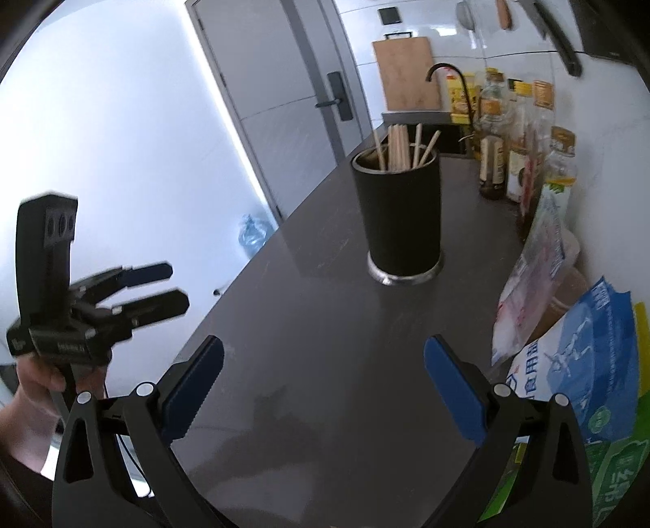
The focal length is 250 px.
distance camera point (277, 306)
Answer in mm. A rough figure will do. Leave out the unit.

370

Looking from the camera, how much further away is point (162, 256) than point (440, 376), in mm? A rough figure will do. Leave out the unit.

1218

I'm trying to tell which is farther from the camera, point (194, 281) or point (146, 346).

point (194, 281)

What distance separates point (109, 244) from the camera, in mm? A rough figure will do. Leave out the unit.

1002

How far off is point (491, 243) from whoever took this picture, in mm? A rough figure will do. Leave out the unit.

335

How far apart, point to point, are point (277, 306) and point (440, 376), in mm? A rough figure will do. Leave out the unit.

304

